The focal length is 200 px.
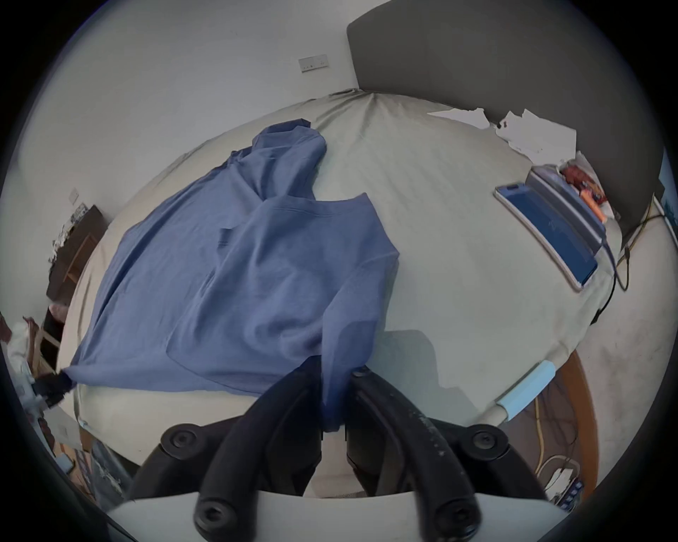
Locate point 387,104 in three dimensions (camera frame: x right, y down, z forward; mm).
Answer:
(167, -580, 524)

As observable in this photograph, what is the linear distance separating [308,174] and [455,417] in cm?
31.5

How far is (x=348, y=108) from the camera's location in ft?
1.777

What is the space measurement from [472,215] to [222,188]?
39.9cm

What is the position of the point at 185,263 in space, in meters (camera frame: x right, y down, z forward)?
(-0.201, -0.011, 0.214)

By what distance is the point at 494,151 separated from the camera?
0.820ft

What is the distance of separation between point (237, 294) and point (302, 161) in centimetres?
22.1

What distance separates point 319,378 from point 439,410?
0.265 ft

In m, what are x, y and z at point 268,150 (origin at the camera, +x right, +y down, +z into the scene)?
(-0.140, -0.240, 0.334)

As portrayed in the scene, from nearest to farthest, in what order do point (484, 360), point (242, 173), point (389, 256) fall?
point (484, 360) < point (389, 256) < point (242, 173)

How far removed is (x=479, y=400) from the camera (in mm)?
91

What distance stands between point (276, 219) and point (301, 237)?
0.031 m

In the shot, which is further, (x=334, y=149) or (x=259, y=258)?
(x=334, y=149)

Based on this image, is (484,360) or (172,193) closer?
(484,360)

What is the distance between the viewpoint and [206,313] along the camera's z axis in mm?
153

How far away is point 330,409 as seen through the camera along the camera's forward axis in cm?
8.2

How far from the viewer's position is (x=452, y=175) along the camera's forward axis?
0.217 meters

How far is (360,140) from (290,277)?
305 millimetres

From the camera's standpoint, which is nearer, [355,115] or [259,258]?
[259,258]

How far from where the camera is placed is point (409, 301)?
14.0cm

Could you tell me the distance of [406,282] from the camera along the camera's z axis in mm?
149

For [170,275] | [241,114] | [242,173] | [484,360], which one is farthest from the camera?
[241,114]

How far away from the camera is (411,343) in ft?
0.404
